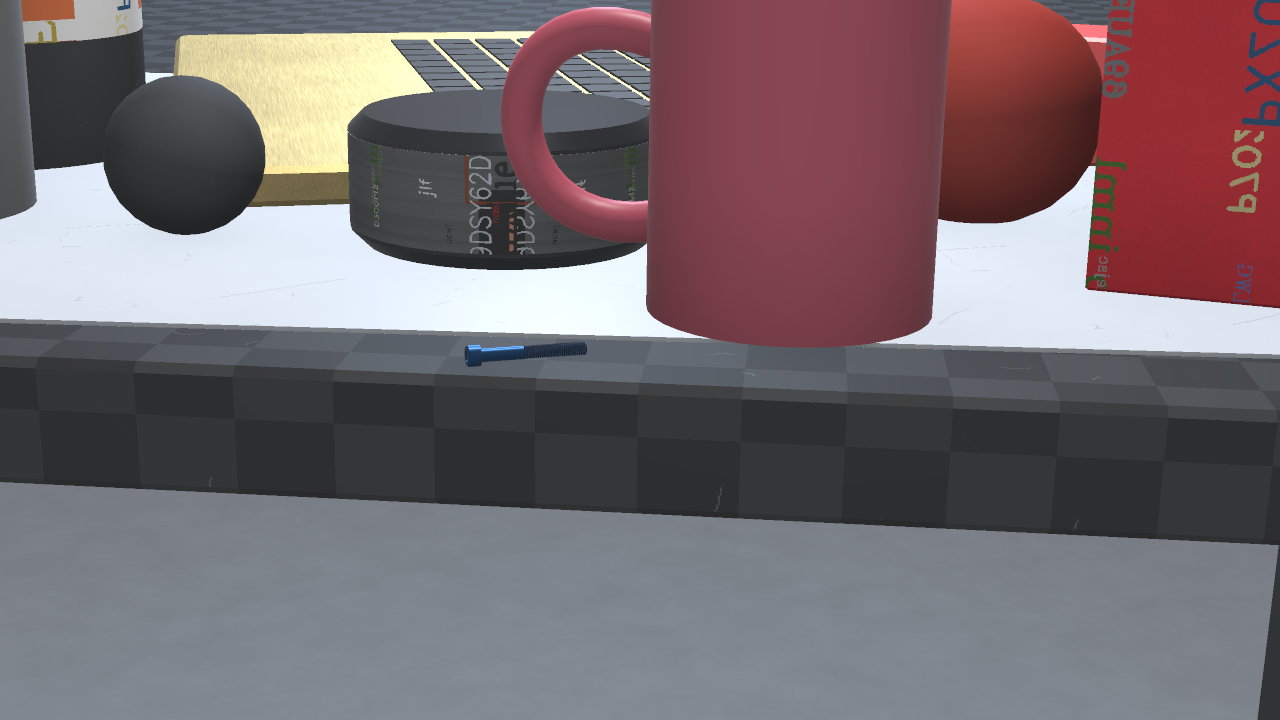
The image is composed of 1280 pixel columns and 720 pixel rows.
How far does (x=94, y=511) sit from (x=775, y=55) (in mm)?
1952

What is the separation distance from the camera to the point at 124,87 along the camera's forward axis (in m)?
0.607

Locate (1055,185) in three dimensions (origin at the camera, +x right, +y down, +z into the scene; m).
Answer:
(0.115, -0.048, 0.509)

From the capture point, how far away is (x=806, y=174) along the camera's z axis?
393mm

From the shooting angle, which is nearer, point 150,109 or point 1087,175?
point 150,109

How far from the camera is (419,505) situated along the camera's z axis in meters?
2.235

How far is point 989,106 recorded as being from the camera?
0.493 meters

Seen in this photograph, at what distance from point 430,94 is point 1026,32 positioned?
166mm

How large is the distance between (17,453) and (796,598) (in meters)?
1.636

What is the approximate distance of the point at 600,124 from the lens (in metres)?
0.474

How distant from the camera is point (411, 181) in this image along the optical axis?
18.26 inches

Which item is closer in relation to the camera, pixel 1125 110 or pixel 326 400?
pixel 326 400

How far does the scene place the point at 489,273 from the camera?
1.525 feet

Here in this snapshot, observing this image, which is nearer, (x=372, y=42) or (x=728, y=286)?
(x=728, y=286)

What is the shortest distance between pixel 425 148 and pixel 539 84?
0.141 ft

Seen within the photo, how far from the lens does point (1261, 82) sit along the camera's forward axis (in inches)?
16.95

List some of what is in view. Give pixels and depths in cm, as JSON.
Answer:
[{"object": "bolt", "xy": [521, 352], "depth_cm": 39.1}, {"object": "ball", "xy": [184, 155], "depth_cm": 47.7}]

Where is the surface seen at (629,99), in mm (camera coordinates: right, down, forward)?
(-4, -94, 666)
